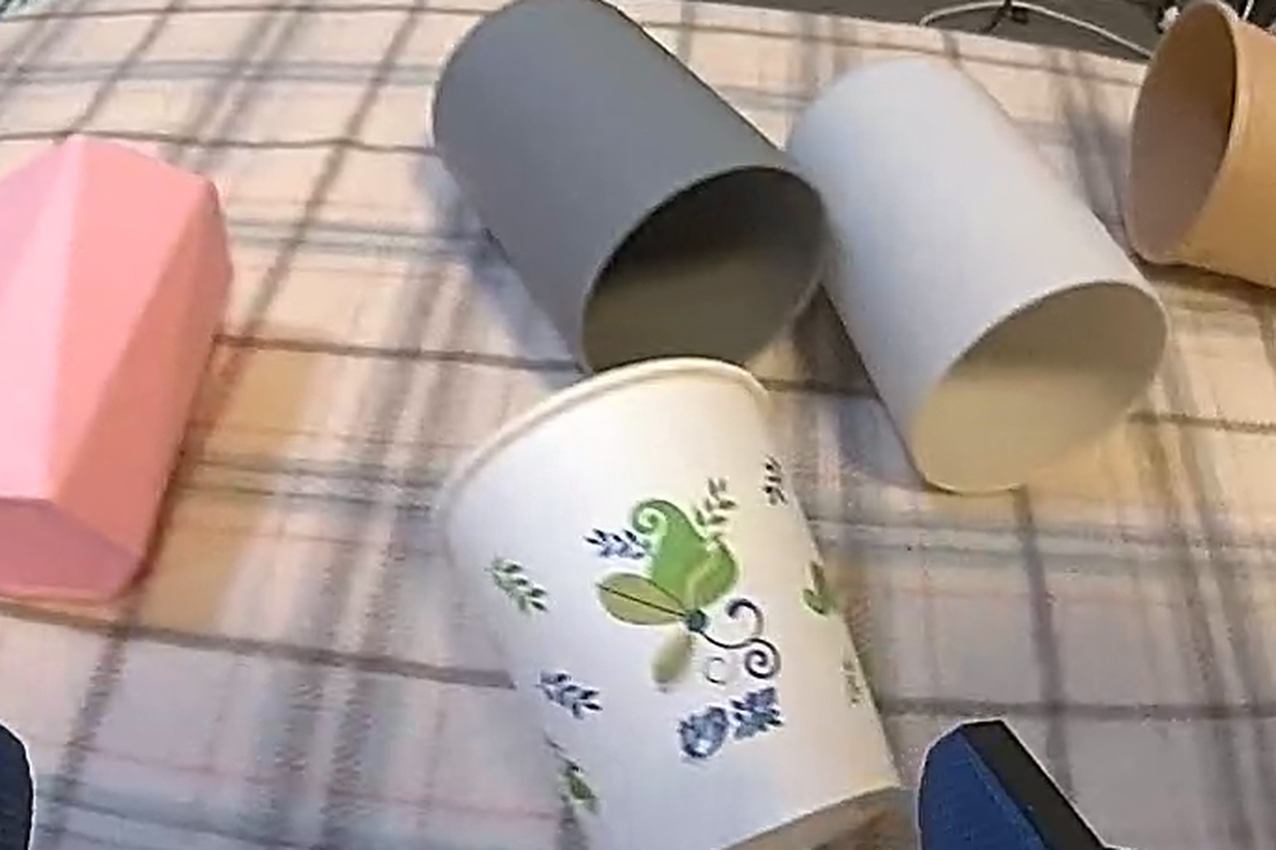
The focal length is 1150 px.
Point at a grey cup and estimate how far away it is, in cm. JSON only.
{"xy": [631, 199], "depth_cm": 23.9}
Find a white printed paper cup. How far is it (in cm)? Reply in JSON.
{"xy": [631, 551], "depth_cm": 18.0}
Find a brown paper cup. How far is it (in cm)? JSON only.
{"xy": [1273, 164], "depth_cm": 25.7}
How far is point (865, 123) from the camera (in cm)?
26.4
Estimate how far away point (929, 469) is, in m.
0.252
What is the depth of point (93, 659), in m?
0.235
